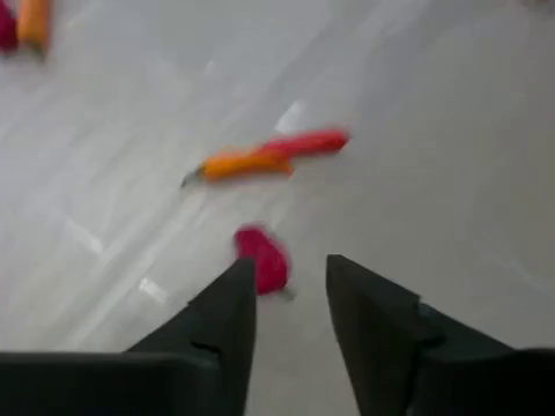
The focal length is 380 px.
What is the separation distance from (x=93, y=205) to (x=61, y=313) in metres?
0.057

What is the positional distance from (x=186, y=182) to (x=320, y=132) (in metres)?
0.084

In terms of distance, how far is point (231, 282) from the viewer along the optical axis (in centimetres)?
8.5

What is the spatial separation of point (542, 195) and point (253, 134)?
0.196 metres

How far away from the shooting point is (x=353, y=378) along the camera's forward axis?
87 mm

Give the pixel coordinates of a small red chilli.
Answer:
(261, 257)

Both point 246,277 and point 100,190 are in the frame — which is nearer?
point 246,277

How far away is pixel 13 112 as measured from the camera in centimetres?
19.9

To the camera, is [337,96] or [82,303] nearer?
[82,303]

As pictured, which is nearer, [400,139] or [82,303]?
[82,303]

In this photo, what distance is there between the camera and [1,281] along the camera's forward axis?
177 millimetres

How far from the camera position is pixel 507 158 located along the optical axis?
0.851ft

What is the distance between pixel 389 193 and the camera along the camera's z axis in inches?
9.22

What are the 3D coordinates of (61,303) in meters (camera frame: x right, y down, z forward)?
(-0.109, 0.048, 0.180)

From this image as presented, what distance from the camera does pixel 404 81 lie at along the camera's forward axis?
25.9cm

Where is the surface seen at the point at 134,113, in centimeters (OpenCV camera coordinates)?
(-8.3, -5.5, 21.3)

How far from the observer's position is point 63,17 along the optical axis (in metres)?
0.219

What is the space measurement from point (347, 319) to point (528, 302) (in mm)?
202
